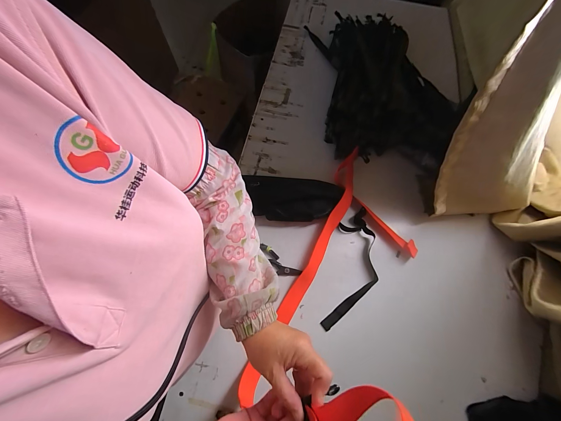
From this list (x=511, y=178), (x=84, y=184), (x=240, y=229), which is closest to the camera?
(x=84, y=184)

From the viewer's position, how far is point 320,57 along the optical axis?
0.845 metres

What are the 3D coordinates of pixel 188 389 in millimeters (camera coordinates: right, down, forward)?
(-197, 381, 512)

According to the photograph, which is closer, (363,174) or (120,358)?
(120,358)

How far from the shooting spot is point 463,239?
63.0 centimetres

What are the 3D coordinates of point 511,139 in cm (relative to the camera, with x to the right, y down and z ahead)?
(41.3, -12.6, 42.8)

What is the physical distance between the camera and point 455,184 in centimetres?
56.0

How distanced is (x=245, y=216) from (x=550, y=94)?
49.5 cm

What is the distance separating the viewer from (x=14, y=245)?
0.122 meters

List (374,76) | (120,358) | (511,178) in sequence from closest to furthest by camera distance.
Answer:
(120,358)
(511,178)
(374,76)

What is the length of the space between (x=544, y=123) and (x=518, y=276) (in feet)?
1.214

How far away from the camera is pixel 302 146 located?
0.722m

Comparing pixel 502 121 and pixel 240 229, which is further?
pixel 502 121

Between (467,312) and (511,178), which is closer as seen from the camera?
(511,178)

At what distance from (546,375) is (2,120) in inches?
36.75

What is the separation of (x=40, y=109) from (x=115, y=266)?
0.113 m

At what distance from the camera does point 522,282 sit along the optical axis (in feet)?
1.882

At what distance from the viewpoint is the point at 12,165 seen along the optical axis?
0.136m

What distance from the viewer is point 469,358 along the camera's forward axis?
552 mm

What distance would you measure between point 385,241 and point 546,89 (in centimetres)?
39.5

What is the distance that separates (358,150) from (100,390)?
68.3cm

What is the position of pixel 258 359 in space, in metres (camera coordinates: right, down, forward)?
(-0.026, 0.180, 0.290)

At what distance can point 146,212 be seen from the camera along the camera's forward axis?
0.208 metres
